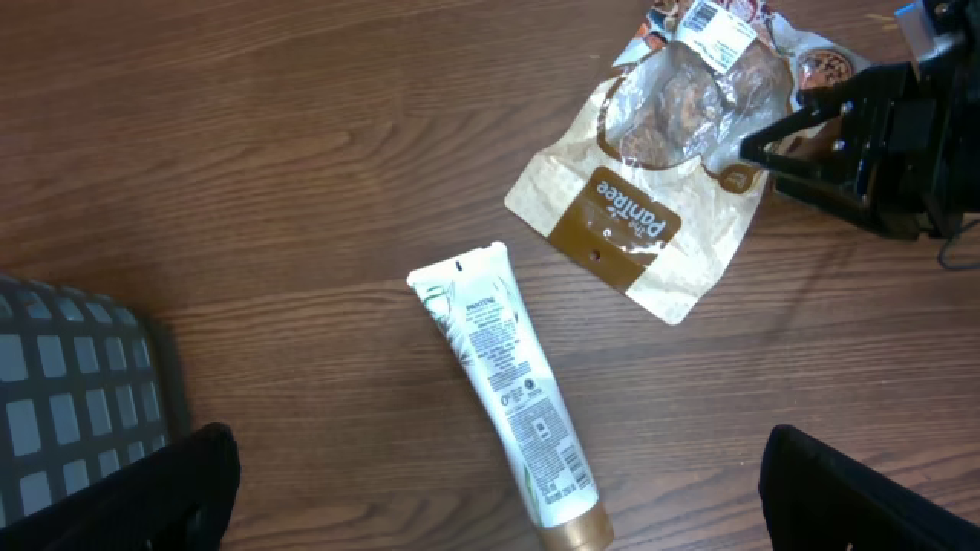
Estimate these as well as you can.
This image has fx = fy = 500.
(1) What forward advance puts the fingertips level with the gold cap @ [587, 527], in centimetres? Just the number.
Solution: 14.0
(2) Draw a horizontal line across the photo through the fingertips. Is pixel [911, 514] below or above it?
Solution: Below.
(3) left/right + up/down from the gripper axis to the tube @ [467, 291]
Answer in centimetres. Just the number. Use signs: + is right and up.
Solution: -1.8, -8.8
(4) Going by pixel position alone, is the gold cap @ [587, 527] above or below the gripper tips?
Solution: Below.
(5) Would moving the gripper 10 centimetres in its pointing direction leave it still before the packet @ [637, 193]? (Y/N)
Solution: Y.
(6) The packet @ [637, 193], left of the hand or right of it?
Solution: right
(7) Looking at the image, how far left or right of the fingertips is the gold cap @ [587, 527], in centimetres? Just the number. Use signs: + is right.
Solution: 5.9
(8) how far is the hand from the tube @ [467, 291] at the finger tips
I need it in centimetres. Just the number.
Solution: 25.1
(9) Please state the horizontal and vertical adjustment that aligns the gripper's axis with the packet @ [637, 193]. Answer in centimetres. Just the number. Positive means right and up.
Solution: 10.3, -3.0
